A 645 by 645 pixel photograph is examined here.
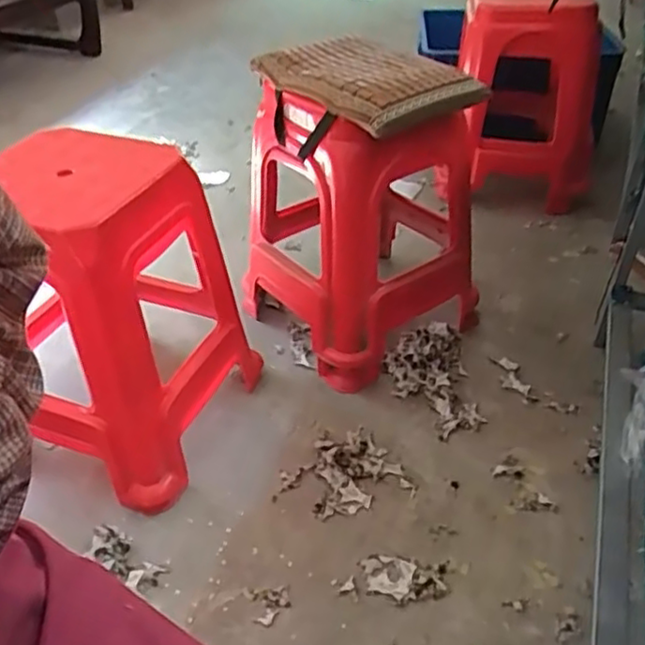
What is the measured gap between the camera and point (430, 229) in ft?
4.95

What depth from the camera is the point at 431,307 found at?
4.377ft

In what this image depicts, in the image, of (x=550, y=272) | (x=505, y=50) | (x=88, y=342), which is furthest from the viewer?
(x=505, y=50)

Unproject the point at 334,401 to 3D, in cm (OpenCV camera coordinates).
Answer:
(2.3, 15.3, 130.2)

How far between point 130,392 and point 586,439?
787 mm

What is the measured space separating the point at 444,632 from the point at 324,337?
574mm

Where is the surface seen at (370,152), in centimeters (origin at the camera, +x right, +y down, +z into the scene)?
(7.8, -27.6, 109.4)

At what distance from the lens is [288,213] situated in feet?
4.94

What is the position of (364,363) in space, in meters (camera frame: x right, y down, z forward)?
(0.083, 0.081, 1.337)

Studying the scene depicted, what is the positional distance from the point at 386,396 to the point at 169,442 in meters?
0.43

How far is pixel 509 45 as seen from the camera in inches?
72.78

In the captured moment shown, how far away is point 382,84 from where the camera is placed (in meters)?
1.10

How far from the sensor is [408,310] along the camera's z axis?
1324 millimetres

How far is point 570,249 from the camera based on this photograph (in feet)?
5.47

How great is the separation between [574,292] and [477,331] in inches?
9.21

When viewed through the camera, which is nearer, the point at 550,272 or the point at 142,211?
the point at 142,211

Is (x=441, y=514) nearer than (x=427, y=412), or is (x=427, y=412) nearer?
(x=441, y=514)

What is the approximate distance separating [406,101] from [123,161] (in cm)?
47.7

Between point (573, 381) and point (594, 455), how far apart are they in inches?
7.82

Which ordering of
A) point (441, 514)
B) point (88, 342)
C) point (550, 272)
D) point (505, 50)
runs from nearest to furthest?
point (88, 342) → point (441, 514) → point (550, 272) → point (505, 50)

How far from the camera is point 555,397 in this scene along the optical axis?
4.220ft

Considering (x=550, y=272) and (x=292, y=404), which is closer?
(x=292, y=404)

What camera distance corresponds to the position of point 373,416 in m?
1.24
